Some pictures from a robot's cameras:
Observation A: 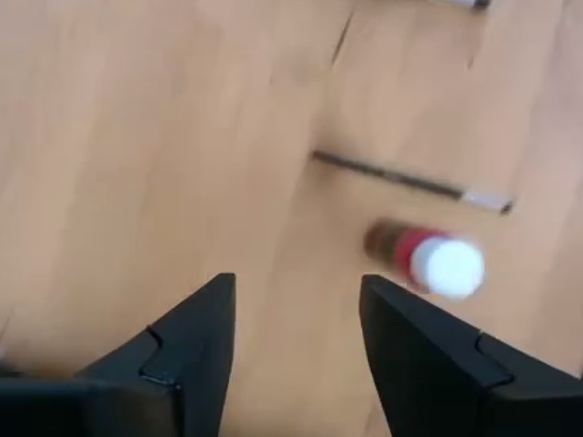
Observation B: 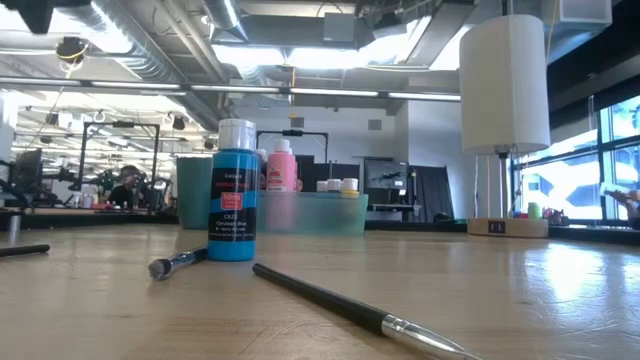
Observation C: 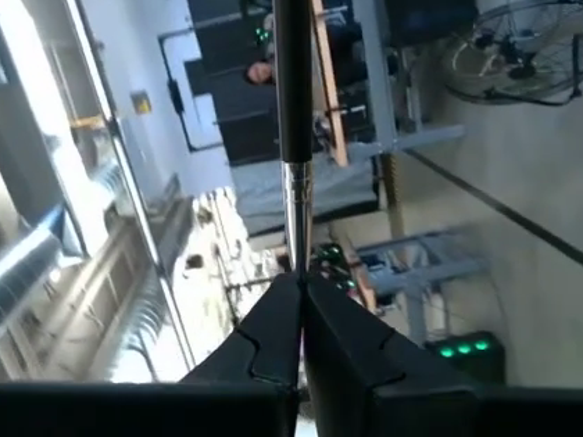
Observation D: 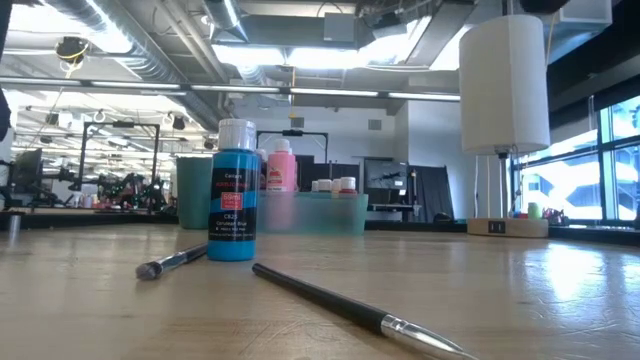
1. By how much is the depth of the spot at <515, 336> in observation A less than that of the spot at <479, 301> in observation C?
118.3 inches.
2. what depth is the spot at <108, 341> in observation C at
145.2 inches.
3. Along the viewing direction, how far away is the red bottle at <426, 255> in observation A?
8.6 inches.
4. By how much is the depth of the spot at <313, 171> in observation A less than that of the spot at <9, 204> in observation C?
95.8 inches.
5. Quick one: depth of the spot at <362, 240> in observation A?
12.2 inches.
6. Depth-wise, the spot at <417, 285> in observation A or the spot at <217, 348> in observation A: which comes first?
The spot at <217, 348> in observation A.
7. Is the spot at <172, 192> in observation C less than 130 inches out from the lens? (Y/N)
N.
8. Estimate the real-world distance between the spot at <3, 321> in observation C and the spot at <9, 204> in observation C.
42.0 inches.
